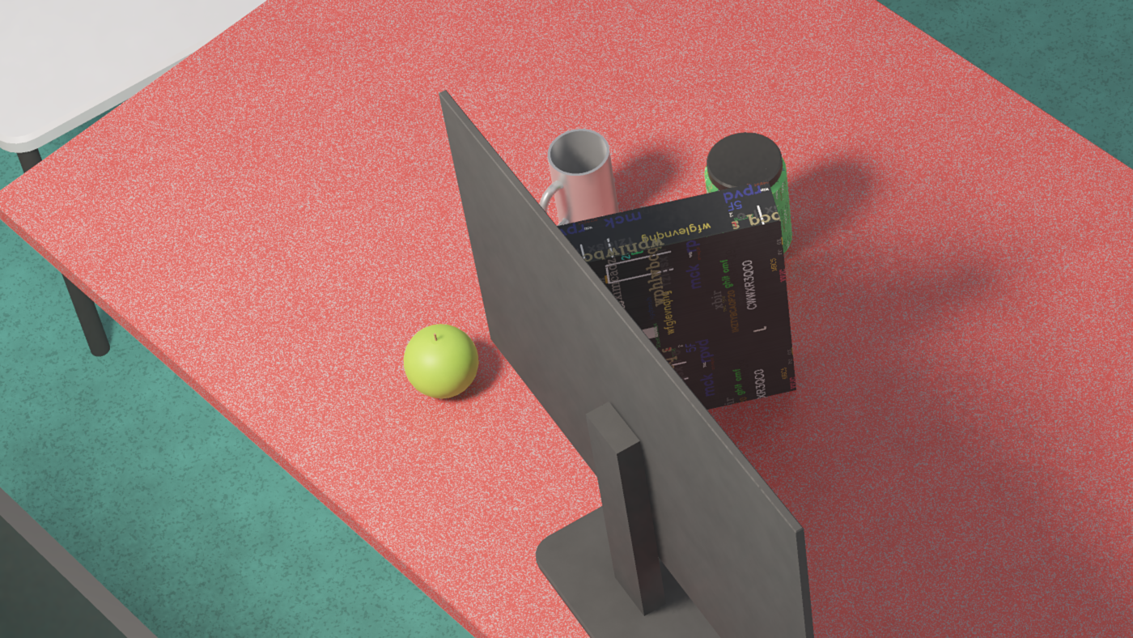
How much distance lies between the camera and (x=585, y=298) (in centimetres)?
283.3

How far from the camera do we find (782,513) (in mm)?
2613

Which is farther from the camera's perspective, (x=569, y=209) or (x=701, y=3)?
(x=701, y=3)

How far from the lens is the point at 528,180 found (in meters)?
3.480

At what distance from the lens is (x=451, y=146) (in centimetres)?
300.2

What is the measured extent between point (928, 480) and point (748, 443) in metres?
0.187

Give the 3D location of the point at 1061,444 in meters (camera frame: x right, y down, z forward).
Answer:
(0.495, 0.126, 3.183)

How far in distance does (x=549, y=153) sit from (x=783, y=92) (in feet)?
1.031

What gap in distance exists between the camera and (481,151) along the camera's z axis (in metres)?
2.910

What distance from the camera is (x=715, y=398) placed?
10.653 ft

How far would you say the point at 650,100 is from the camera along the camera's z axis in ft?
11.591

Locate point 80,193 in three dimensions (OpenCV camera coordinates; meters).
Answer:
(-0.540, -0.139, 3.542)

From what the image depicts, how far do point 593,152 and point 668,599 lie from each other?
0.537 metres

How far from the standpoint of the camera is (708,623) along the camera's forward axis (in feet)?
10.130

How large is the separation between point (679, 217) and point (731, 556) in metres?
0.401

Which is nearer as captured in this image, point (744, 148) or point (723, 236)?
point (723, 236)

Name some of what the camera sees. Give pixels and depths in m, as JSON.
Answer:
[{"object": "box", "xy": [702, 287], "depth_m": 3.107}, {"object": "mug", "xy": [580, 176], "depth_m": 3.333}]

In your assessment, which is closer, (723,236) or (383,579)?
(723,236)
